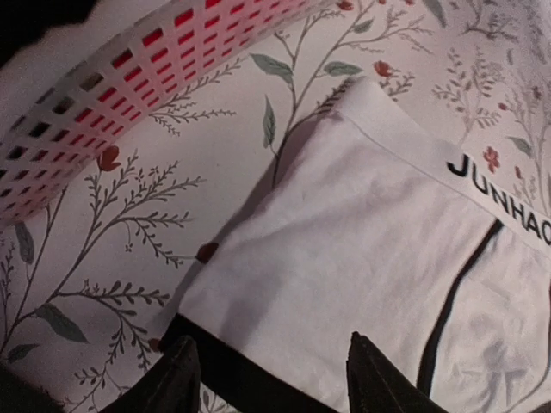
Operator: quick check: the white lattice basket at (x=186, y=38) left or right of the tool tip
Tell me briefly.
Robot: Left!
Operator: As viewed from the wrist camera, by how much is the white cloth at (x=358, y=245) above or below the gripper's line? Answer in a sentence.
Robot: That's 0.6 cm up, gripper frame.
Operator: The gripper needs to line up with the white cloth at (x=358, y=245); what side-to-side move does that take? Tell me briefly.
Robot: Just about 4.3 cm to the right.
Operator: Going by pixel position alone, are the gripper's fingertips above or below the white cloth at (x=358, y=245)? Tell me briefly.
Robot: In the photo, the gripper's fingertips are below the white cloth at (x=358, y=245).
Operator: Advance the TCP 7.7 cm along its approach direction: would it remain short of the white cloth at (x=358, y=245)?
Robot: no
